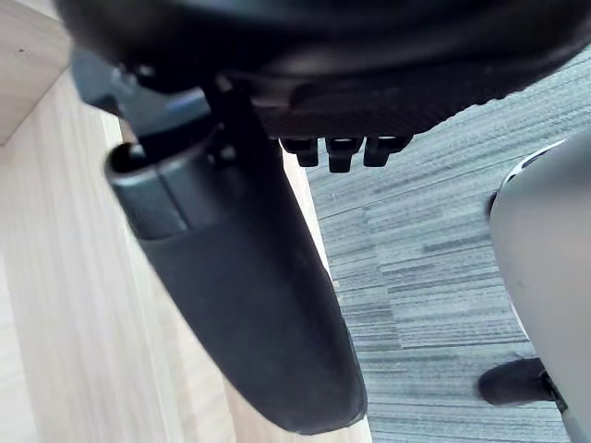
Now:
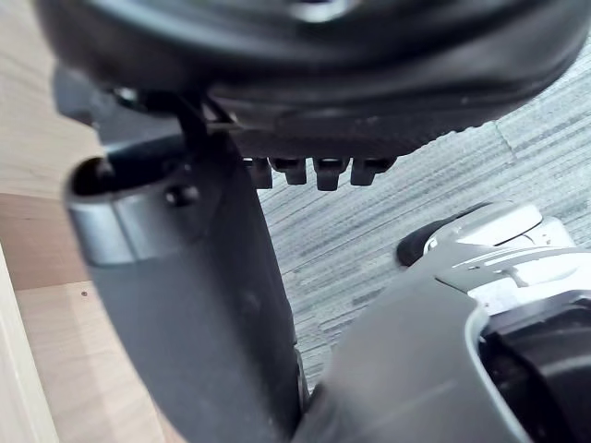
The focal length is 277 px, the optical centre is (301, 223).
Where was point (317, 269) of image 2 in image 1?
[390, 208]
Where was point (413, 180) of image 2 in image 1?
[532, 122]
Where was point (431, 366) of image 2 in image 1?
out of view
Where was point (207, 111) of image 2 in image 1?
moved
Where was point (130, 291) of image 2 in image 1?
moved
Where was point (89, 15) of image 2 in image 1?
moved
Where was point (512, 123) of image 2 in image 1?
out of view
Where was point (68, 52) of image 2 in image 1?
on the gripper
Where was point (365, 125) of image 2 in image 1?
on the gripper
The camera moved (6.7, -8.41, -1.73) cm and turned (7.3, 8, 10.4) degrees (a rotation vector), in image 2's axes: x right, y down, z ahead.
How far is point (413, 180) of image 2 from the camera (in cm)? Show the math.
In image 1: (532, 122)
Lens distortion: small
With the camera's turn undone = (532, 122) rotated by (-7.3, -8, -10.4) degrees = (450, 136)
Shift in y = 136 − 180 = -44 px
Pixels from centre = 136 − 223 = -87 px
Depth = (focal length × move down − pixels from centre × move ahead) / shift = (277 × (-8.41) − (-87) × (-1.73)) / (-44) = (-2329.57 − 150.51) / (-44) = -2480.08 / (-44) = 56.4 cm
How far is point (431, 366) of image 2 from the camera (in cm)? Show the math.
In image 1: out of view, so can't triangulate
Depth ≈ 7.0 cm
